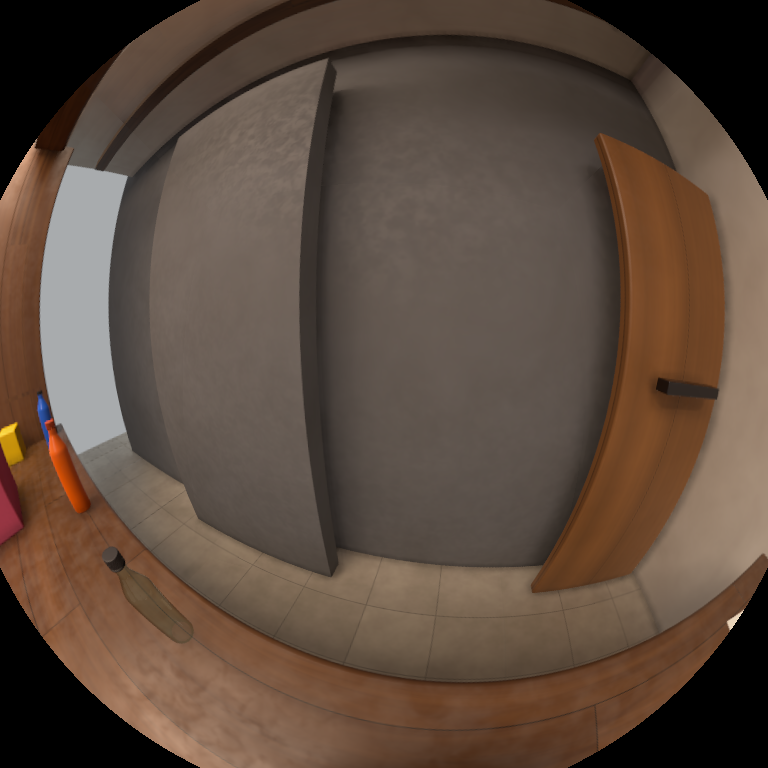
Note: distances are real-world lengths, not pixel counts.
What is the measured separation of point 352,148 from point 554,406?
3.957ft

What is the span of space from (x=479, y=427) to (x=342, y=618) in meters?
0.964

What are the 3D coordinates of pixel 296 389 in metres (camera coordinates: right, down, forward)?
(-0.259, 0.016, 0.729)

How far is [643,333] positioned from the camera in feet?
1.514

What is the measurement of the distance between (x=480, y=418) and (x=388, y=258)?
61.4 centimetres

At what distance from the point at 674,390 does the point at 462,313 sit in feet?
2.403

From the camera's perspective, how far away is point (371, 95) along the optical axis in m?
0.581

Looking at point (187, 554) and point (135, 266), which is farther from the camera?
point (135, 266)

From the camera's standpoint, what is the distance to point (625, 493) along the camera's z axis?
56.9 centimetres

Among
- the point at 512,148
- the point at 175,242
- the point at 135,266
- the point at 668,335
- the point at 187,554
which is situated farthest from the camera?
the point at 135,266

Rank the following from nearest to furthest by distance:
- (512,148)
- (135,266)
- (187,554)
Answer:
(512,148), (187,554), (135,266)

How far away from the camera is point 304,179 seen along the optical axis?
56.7cm

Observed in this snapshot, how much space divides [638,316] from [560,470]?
2.057 feet

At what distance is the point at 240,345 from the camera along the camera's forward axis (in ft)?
2.445

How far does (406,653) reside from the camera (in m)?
0.576

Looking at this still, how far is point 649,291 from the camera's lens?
0.424m

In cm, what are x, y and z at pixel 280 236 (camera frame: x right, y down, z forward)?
(-30.5, -43.5, 62.7)

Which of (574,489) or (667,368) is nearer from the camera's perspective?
(667,368)

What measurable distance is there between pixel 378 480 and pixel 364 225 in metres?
0.951

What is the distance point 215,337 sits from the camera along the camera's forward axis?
0.767 meters

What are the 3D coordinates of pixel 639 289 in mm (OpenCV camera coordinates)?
(734, -271, 436)

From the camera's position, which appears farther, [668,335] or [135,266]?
[135,266]

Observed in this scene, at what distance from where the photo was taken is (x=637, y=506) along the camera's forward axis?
56.1 centimetres
